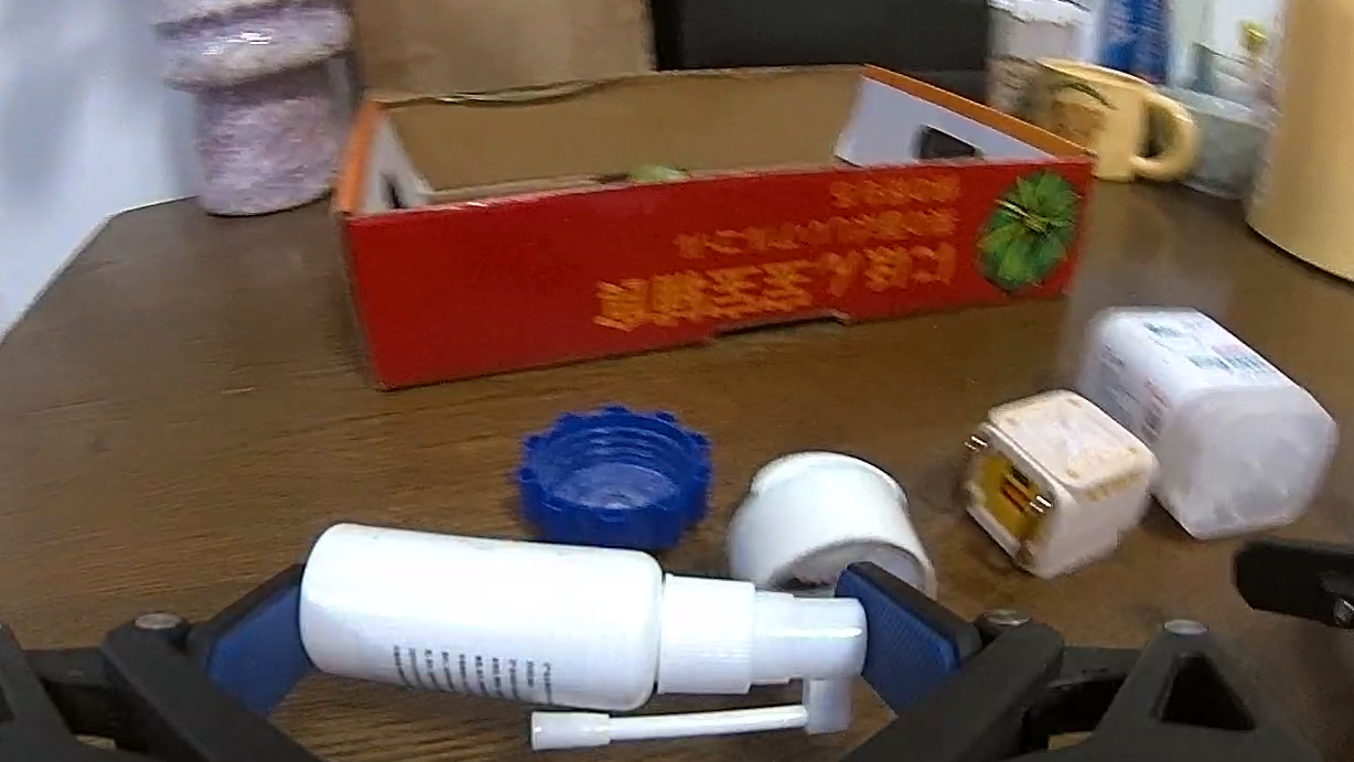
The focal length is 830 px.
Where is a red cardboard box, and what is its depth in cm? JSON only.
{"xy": [507, 238], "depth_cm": 28.3}
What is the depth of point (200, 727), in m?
0.070
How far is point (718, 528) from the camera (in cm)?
23.0
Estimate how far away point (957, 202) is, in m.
0.312
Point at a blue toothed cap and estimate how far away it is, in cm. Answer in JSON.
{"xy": [618, 478], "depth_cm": 23.3}
